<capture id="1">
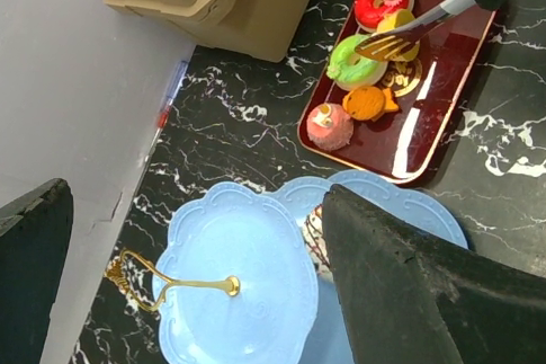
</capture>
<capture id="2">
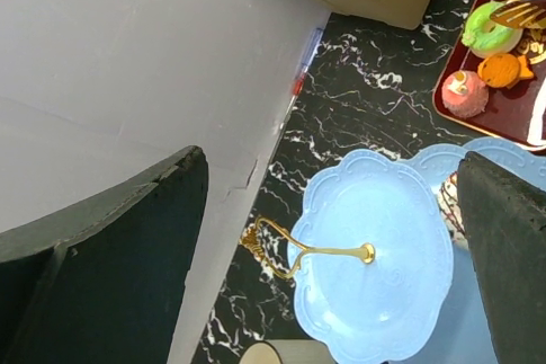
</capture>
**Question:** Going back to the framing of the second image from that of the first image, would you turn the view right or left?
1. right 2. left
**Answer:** 2

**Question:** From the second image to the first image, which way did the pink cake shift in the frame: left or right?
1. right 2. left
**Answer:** 2

